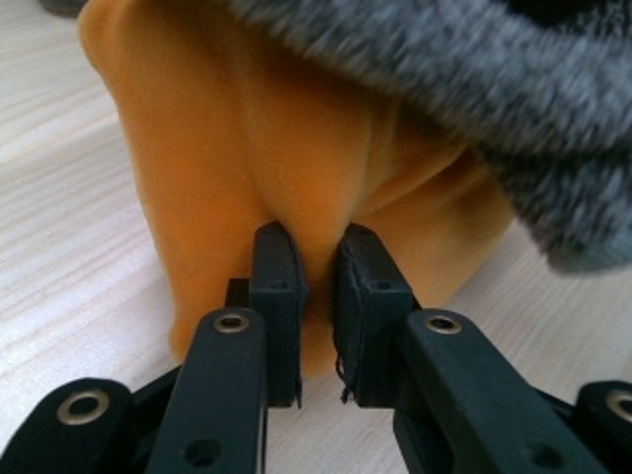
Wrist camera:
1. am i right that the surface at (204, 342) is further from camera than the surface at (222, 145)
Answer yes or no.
no
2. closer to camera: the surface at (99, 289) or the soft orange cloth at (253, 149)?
soft orange cloth at (253, 149)
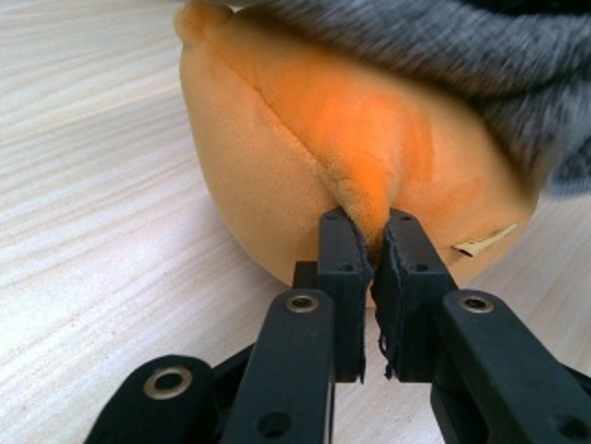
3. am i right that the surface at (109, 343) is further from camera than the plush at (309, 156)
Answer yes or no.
yes
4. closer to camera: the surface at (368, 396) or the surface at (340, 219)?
surface at (340, 219)
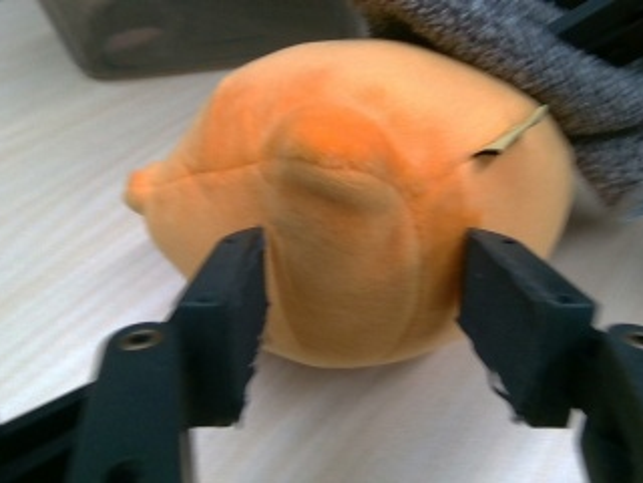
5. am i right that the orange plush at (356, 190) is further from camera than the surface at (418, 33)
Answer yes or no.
no
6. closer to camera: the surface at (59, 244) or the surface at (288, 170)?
surface at (288, 170)
